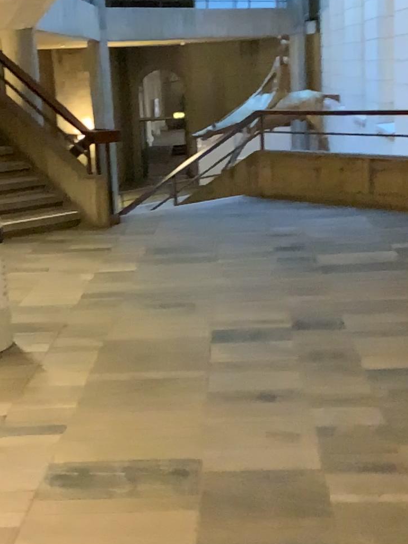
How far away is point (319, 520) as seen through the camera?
9.82 feet

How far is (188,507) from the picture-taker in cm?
311

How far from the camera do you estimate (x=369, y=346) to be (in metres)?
4.69

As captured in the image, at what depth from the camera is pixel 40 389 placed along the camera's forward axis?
14.1 feet

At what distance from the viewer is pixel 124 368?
453 cm

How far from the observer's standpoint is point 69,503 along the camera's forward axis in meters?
3.17

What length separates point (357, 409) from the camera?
3887 millimetres
